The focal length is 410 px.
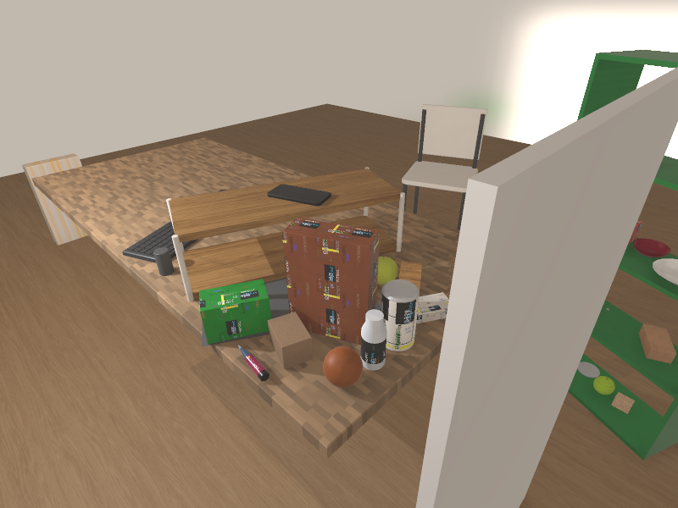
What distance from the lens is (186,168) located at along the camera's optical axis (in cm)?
162.0

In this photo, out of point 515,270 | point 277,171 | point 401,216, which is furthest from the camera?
point 277,171

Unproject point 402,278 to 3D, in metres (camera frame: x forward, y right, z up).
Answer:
(0.911, 0.141, -0.053)

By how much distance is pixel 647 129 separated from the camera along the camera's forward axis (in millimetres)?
554

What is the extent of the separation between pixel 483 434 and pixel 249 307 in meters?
0.454

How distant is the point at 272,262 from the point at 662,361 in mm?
1450

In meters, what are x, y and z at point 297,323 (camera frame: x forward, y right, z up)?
(0.756, -0.077, -0.128)

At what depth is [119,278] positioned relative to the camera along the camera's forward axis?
256.1 centimetres

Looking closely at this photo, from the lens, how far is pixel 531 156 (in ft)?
0.983

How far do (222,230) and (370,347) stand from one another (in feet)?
1.286

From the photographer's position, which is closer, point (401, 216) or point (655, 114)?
point (655, 114)

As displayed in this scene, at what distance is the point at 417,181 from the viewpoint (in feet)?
8.679

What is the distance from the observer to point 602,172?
0.448 m

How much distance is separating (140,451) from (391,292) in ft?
4.539

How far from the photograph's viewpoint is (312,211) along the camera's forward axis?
91.7 cm

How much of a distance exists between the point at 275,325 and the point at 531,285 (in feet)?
1.551

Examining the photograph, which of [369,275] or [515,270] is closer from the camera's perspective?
[515,270]

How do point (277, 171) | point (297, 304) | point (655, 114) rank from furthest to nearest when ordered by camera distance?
1. point (277, 171)
2. point (297, 304)
3. point (655, 114)

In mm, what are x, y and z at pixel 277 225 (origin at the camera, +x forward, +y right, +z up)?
(1202, -178, 82)

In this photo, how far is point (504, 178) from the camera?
26.4 cm

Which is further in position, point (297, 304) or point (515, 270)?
point (297, 304)

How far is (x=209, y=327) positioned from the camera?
0.769 m

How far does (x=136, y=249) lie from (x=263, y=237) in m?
0.325
